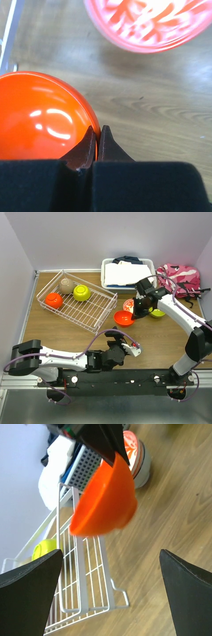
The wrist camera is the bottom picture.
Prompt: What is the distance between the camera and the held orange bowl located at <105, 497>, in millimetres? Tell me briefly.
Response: The held orange bowl located at <105, 497> sits 171 mm from the camera.

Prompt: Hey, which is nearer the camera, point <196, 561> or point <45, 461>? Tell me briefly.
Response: In the comparison between point <196, 561> and point <45, 461>, the closer to the camera is point <196, 561>.

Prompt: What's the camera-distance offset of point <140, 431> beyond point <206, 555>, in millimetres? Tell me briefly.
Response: From the viewpoint, point <140, 431> is farther than point <206, 555> by approximately 192 mm.

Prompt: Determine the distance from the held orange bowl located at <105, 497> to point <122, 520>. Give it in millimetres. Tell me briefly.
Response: distance from the held orange bowl located at <105, 497> to point <122, 520> is roughly 40 mm

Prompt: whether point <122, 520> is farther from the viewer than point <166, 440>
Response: no

